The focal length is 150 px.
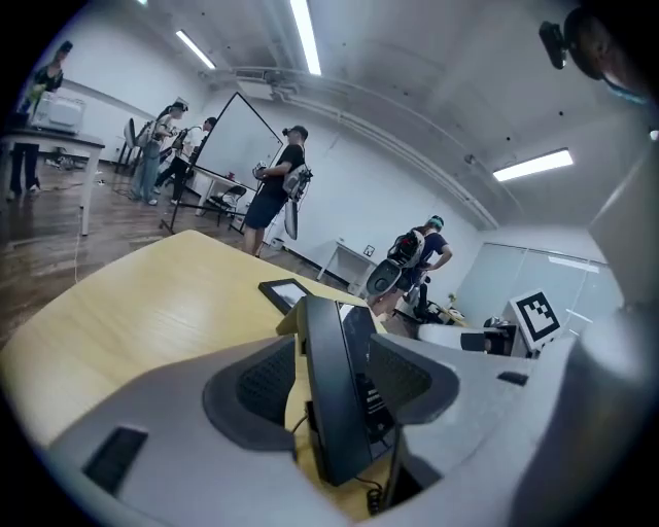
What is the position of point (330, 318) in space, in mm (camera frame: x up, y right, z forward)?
(-68, -1, 179)

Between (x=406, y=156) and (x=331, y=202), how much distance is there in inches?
66.11

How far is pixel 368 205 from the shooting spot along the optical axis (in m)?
2.939

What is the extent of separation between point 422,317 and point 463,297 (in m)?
0.954

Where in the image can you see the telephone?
(336,401)

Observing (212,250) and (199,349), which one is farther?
(212,250)

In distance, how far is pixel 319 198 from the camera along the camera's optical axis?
2977mm

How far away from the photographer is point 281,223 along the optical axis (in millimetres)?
2970

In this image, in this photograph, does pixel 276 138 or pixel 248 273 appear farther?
pixel 276 138

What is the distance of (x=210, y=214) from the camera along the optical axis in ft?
8.288

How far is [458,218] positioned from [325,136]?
11.040 feet

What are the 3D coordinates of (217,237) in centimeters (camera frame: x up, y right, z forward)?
(35.2, -164.8, 195.9)

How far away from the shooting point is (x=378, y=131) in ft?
7.151

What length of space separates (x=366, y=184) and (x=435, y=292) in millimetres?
2732

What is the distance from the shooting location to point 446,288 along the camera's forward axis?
2.987 meters

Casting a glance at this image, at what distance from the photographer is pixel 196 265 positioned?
25.8cm

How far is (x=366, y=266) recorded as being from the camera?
10.193 feet

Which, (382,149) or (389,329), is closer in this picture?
(389,329)
